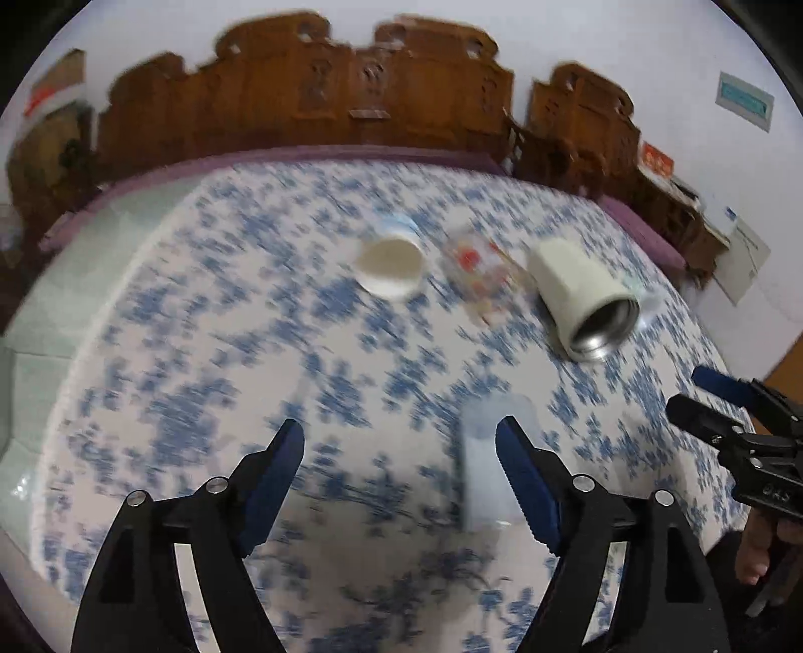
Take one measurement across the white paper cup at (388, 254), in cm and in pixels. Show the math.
Real size ≈ 6.5 cm
Opposite edges: (362, 243), (424, 270)
Size in the image = √((424 − 362)² + (270 − 243)²) = 68 px
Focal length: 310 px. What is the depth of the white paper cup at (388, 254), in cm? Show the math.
Depth = focal length × real size ÷ size in the image = 310 × 6.5 ÷ 68 = 29.6 cm
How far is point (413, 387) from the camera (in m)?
0.247
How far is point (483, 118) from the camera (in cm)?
103.9
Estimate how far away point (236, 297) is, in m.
0.291
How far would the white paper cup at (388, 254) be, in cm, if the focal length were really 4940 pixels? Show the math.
Depth = focal length × real size ÷ size in the image = 4940 × 6.5 ÷ 68 = 472.2 cm
